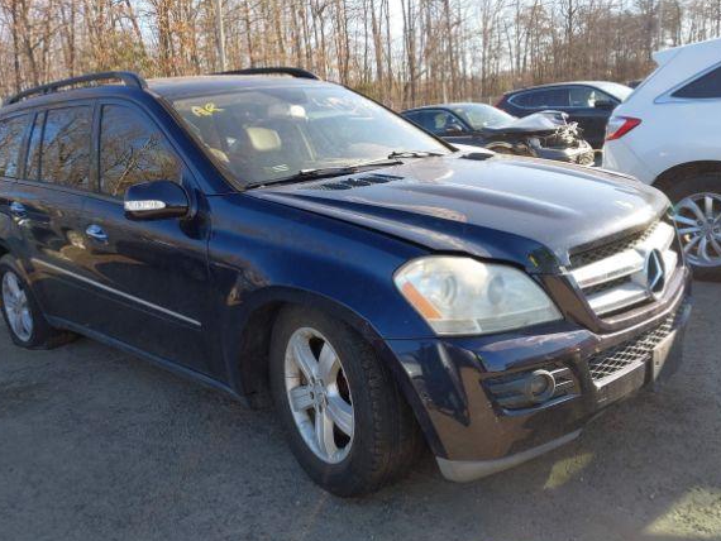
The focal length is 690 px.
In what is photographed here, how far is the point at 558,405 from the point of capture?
2265 millimetres

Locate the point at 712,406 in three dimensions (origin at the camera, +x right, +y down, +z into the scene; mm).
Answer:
(1623, 627, 3182)

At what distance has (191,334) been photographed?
3156 millimetres

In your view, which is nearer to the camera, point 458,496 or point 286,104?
point 458,496

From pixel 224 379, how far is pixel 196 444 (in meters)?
0.45

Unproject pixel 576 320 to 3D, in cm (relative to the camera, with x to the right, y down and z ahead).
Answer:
(73, 17, 232)

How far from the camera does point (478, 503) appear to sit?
2.63m

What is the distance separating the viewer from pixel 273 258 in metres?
2.65

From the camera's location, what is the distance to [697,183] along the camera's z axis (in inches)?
198

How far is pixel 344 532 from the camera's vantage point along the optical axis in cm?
252

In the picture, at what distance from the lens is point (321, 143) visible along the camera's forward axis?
11.7ft

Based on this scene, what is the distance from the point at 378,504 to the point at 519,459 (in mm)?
641

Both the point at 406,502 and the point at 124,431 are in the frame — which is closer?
the point at 406,502

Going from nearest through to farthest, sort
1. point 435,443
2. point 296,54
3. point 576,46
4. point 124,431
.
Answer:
point 435,443, point 124,431, point 296,54, point 576,46

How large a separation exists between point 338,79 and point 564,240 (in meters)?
32.7

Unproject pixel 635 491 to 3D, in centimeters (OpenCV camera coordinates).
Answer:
(104, 83, 261)

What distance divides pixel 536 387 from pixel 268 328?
116 centimetres

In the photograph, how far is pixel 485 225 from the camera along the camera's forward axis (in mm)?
2449

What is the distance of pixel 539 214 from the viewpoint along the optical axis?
2.57m

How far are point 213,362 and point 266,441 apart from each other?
1.58 ft

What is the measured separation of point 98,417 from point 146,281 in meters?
0.90

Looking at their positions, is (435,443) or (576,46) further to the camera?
(576,46)

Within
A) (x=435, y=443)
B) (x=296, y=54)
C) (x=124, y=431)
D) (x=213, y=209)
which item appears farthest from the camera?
(x=296, y=54)
